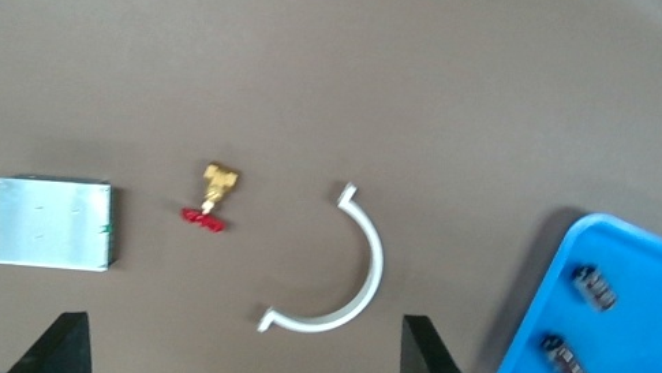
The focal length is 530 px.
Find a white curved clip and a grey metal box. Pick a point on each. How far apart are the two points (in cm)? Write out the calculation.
White curved clip: pixel (309, 325), depth ≈ 61.3 cm
Grey metal box: pixel (51, 223), depth ≈ 59.2 cm
Offset across the image ≈ 31.5 cm
Depth offset = 61.3 − 59.2 = 2.1 cm
Total distance = √(offset across the image² + depth offset²) = √(31.5² + 2.1²) = 31.6 cm
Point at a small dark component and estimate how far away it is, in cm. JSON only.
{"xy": [561, 355], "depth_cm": 60.4}
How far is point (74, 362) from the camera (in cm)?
14.0
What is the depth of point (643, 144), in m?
0.609
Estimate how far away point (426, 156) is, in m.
0.615
